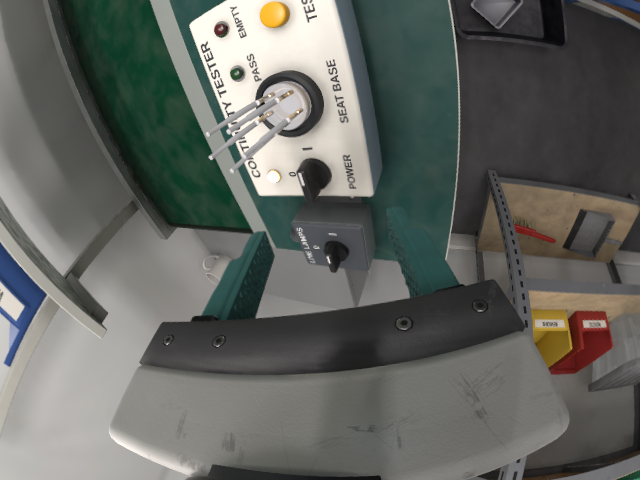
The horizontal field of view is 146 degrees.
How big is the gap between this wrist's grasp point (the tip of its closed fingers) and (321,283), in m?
0.630

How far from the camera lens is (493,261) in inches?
39.15

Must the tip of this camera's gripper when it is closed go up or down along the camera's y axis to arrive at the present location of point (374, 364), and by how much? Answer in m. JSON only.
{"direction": "down", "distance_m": 0.031}

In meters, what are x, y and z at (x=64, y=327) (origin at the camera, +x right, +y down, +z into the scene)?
(-0.685, 0.234, 0.392)

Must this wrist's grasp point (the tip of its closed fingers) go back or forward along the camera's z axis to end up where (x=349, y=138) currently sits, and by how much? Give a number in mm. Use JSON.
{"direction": "forward", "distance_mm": 32}

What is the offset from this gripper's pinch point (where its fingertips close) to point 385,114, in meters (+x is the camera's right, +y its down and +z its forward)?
(0.057, -0.113, 0.057)

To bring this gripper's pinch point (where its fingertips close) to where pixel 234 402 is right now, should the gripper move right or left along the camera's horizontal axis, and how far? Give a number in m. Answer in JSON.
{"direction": "left", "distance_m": 0.023}

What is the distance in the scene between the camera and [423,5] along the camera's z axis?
0.405 feet

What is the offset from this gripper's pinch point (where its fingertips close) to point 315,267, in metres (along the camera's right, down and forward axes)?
(-0.017, 0.082, 0.561)

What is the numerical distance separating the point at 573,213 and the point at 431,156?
1091mm

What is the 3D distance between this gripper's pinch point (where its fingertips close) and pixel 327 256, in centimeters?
13.0

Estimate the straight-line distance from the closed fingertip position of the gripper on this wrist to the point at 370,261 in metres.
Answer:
0.177

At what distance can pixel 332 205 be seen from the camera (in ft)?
0.999

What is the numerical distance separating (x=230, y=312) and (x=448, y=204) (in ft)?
0.816

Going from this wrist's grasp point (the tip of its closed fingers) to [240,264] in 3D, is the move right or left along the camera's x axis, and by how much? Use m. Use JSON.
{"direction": "left", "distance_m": 0.045}

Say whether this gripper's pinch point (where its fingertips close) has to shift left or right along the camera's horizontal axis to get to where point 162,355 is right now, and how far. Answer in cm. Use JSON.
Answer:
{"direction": "left", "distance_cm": 5.3}

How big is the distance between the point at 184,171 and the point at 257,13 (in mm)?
324

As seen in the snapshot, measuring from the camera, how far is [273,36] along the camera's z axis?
13.9 cm

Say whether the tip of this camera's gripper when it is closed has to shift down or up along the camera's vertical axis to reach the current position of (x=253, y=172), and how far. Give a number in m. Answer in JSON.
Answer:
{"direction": "up", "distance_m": 0.066}

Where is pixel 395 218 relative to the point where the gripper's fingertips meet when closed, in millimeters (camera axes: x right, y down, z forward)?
(35, -7, -24)
